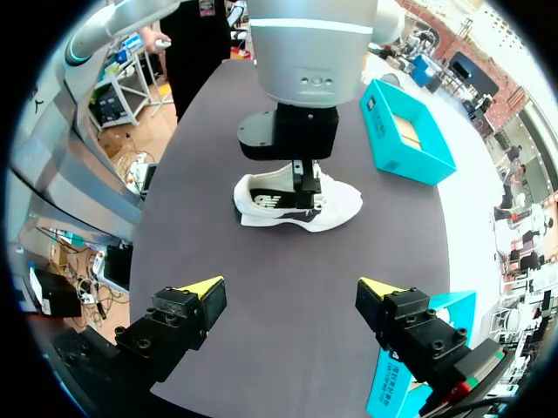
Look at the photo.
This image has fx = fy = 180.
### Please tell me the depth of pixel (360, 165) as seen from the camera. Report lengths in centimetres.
Approx. 51.4 cm.

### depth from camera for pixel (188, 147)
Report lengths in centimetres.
Approx. 43.8 cm.

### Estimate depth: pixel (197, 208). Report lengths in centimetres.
Approx. 39.0 cm.

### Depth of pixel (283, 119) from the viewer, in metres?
Approx. 0.160 m.

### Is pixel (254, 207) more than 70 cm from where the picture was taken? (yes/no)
No.

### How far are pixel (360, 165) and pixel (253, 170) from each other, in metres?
Approx. 0.314 m.

